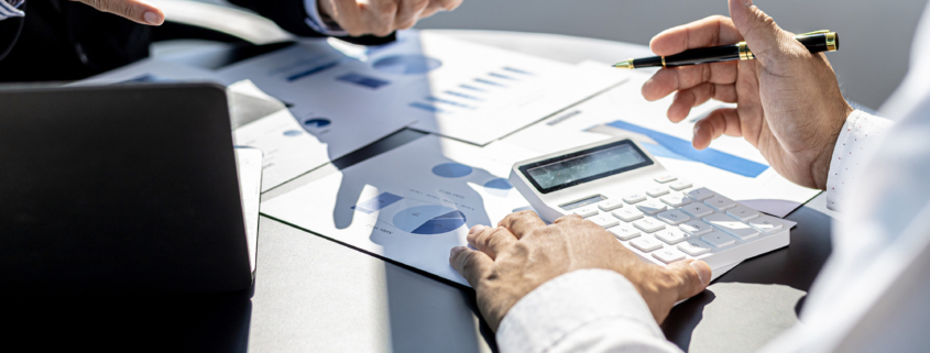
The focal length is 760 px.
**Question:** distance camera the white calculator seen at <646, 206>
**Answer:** Around 45 cm.

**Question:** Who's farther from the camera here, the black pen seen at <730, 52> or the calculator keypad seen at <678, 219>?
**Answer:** The black pen.

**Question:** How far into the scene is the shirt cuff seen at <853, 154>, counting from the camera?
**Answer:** Around 47 cm.

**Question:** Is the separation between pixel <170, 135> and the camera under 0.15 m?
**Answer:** No.

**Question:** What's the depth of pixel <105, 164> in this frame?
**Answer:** Around 35 cm.

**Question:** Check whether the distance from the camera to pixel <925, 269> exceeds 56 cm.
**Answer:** No.

